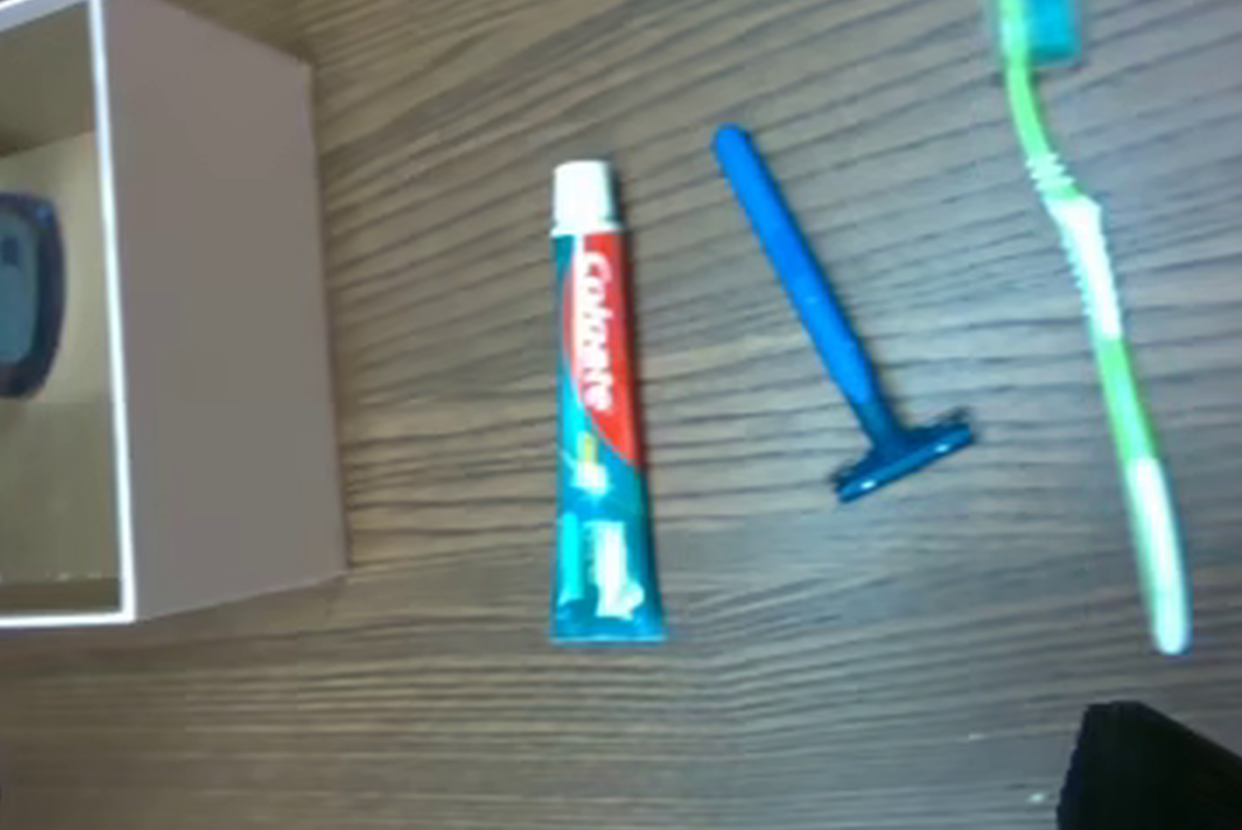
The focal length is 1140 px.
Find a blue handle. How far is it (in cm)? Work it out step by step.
Position in the image: (788, 253)
Edge pixels: (722, 127), (888, 439)
Apparent size = √((888 - 722)² + (439 - 127)²) = 353 px
Real size ≈ 10.3 cm
Depth = focal length · real size / apparent size = 1140 · 10.3 / 353 = 33.3 cm
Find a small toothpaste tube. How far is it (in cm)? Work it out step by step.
Position in the image: (603, 541)
Edge pixels: (607, 162), (607, 642)
Apparent size = 642 - 162 = 480 px
Real size ≈ 14.6 cm
Depth = focal length · real size / apparent size = 1140 · 14.6 / 480 = 34.7 cm
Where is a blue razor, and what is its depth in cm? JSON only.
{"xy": [907, 450], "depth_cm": 31.0}
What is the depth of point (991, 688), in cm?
30.7
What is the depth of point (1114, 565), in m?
0.30
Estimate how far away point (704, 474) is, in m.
0.35
